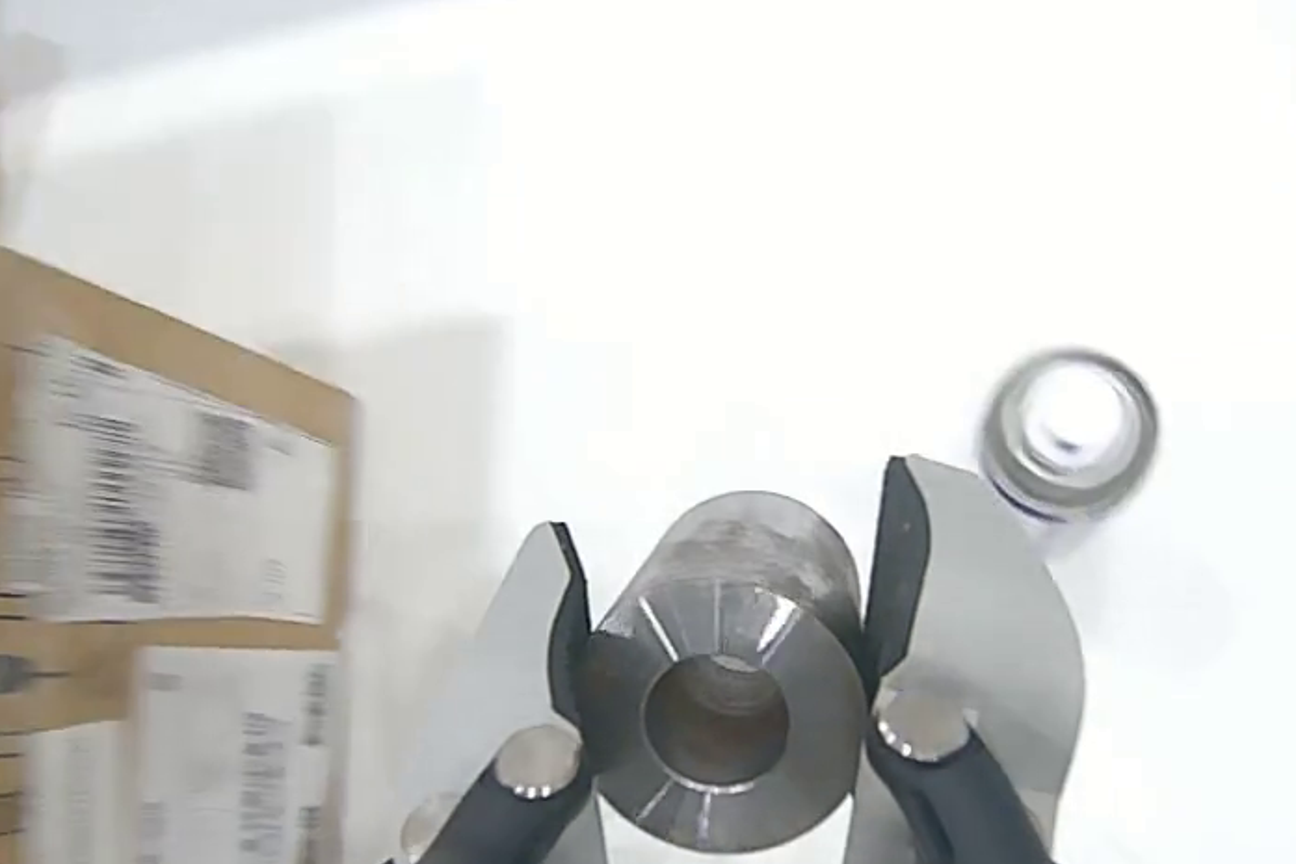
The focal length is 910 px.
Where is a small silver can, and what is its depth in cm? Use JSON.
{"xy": [1070, 426], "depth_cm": 20.9}
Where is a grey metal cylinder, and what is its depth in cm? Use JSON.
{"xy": [722, 692], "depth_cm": 10.7}
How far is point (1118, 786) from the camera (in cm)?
28.9
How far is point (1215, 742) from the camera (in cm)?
28.4
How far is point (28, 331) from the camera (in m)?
0.24
